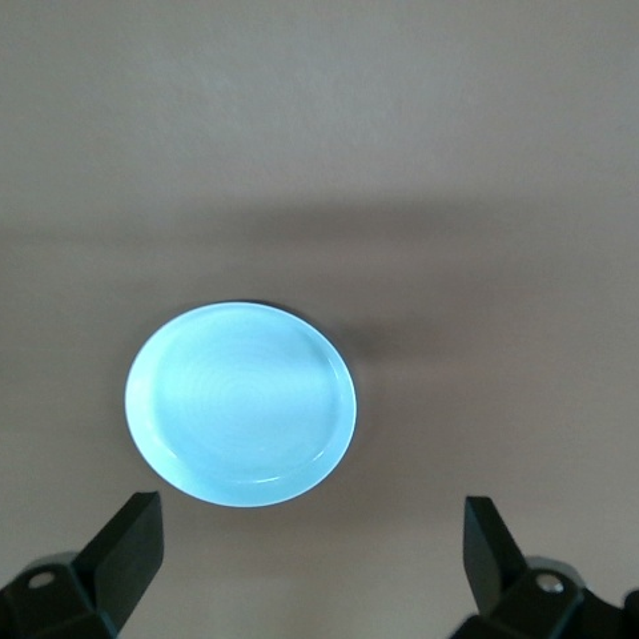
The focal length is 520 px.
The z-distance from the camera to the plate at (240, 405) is 43 cm.
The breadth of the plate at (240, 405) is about 19 cm.
